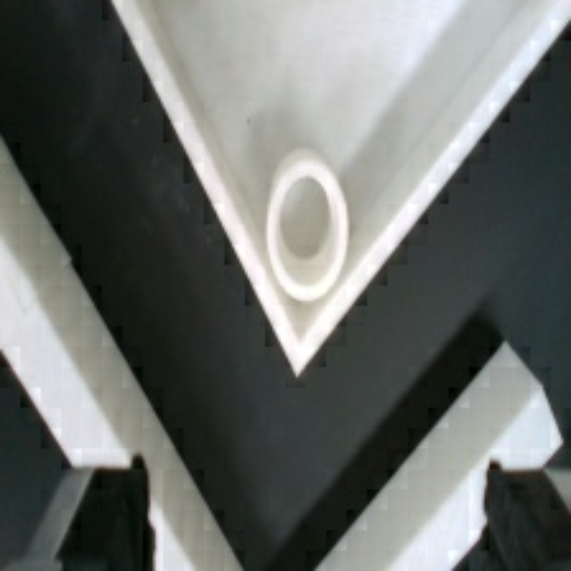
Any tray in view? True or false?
True
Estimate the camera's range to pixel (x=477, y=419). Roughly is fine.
8 inches, roughly.
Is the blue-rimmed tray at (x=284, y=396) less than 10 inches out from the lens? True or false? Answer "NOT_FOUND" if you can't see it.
NOT_FOUND
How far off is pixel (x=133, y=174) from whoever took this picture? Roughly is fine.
Maybe 7 inches.
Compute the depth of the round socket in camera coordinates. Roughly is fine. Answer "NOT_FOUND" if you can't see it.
It's about 7 inches away.
